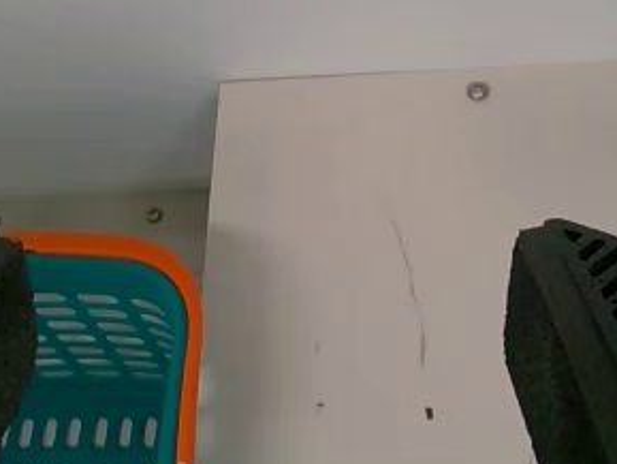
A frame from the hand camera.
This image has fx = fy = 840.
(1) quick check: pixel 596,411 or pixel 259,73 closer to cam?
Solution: pixel 596,411
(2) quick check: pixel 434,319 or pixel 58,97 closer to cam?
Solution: pixel 434,319
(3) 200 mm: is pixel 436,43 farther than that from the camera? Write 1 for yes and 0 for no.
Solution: 1
